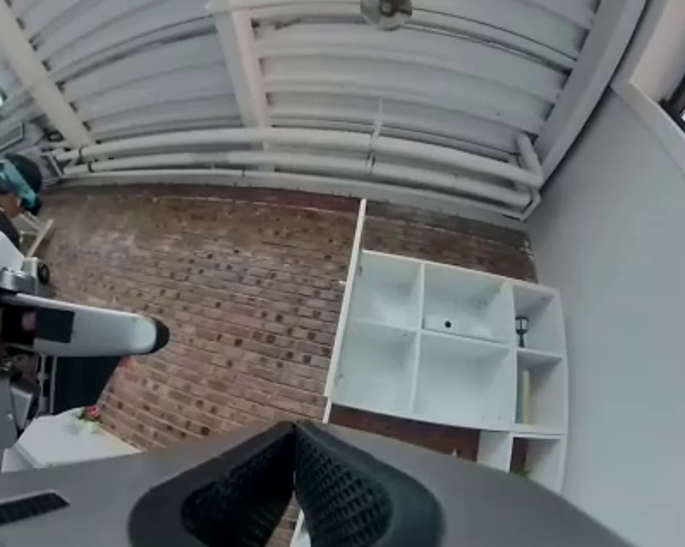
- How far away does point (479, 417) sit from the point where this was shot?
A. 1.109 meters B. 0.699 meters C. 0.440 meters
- A. 1.109 meters
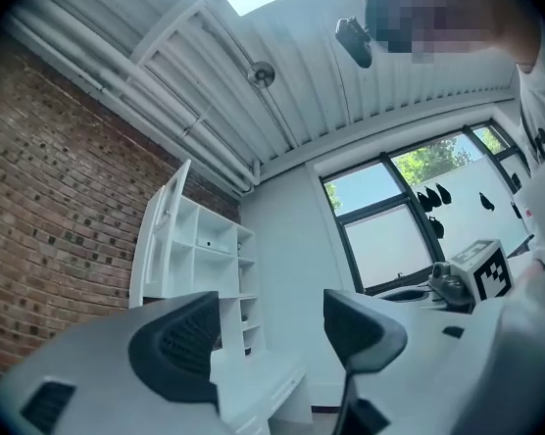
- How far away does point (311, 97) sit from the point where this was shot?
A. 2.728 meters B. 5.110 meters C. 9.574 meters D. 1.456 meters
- D. 1.456 meters
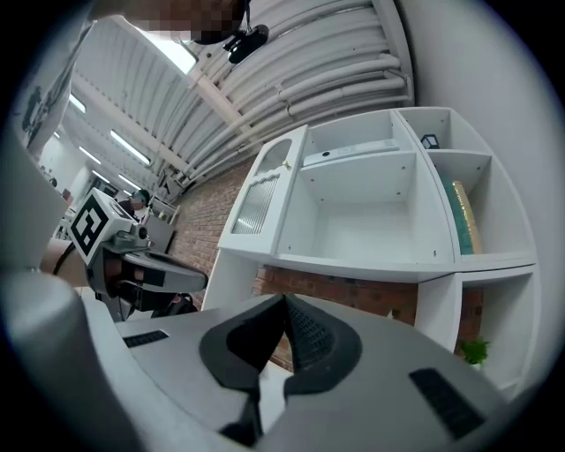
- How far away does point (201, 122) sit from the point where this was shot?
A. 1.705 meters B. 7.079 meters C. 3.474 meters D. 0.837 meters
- A. 1.705 meters
